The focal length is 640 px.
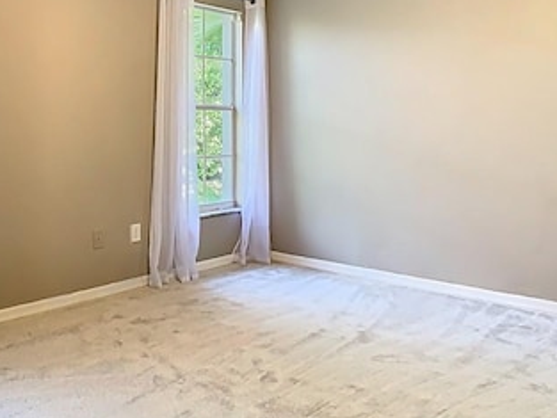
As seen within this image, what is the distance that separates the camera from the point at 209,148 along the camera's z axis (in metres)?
5.13

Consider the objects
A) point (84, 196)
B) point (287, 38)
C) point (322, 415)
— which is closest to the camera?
point (322, 415)

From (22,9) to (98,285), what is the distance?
1.83m

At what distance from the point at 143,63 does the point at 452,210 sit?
237 centimetres

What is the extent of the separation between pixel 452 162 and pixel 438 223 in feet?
1.42

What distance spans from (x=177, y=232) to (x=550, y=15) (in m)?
2.86

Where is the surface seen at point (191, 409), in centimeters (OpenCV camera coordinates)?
(-35, 79, 265)

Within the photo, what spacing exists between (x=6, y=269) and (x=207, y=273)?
1.61 metres

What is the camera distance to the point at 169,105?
14.7 feet

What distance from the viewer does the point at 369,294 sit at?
174 inches

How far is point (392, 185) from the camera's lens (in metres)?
4.69

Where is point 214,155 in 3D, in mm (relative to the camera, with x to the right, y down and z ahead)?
(-527, -443, 5187)

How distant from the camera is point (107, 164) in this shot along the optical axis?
13.9ft

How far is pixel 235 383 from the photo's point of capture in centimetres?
292

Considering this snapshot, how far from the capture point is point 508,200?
4197 millimetres

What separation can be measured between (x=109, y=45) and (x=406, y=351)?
264 centimetres

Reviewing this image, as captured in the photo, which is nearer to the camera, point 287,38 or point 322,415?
point 322,415

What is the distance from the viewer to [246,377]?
9.79 feet

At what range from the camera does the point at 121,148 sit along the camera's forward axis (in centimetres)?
432

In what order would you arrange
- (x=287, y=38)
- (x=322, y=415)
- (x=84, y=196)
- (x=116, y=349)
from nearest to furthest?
(x=322, y=415) < (x=116, y=349) < (x=84, y=196) < (x=287, y=38)

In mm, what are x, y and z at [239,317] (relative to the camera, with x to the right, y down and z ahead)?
(-236, 626, 3870)

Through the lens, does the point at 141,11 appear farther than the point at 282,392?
Yes

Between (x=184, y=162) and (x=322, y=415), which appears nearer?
(x=322, y=415)
